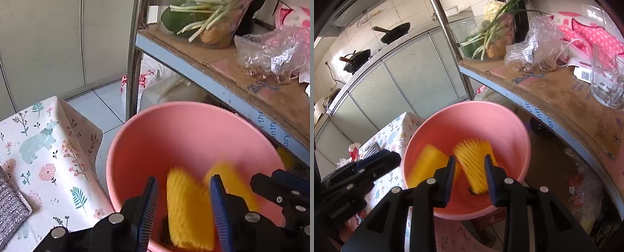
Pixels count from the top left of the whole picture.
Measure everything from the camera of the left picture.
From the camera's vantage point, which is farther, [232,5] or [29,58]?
[29,58]

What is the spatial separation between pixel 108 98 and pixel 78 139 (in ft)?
2.522

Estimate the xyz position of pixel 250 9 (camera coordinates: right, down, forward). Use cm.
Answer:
(23.5, -30.7, 40.4)

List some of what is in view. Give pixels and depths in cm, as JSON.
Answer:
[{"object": "floral-cloth table", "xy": [59, 158], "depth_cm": 20.7}, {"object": "vegetable tub", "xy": [206, 6], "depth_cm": 33.5}, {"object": "crumpled plastic bag", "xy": [277, 52], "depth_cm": 26.4}, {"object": "pink bowl", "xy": [187, 135], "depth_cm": 31.7}]

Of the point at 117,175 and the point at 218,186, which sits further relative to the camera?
the point at 117,175

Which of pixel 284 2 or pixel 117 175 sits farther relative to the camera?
pixel 284 2

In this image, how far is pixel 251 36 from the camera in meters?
0.364

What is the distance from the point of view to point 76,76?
935 mm

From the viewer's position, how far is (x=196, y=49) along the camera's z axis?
1.251ft

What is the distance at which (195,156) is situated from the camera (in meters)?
0.346

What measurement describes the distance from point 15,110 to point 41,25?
1.348 feet

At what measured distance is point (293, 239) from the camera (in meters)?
0.057

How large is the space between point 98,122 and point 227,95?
2.366ft

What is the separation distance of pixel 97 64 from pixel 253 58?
859mm

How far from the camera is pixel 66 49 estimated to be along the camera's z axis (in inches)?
31.50

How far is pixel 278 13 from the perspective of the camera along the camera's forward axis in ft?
1.393

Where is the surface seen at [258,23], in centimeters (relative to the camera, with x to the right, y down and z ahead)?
(32.9, -34.7, 52.4)

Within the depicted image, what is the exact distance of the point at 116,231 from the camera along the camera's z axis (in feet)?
0.239
